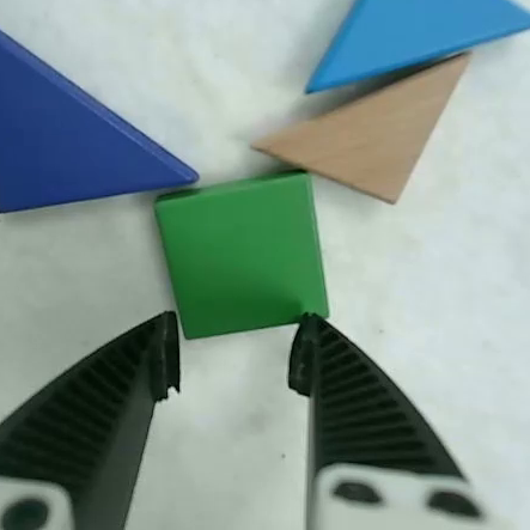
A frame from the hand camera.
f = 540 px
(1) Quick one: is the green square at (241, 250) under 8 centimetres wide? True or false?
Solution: true
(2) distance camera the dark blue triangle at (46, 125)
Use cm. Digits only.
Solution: 11.7
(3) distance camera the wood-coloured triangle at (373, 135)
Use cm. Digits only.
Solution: 11.3
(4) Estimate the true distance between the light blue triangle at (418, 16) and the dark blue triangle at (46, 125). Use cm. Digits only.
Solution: 7.9
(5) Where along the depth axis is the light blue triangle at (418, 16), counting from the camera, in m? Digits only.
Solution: 0.104
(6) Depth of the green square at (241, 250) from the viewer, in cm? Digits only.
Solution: 12.2
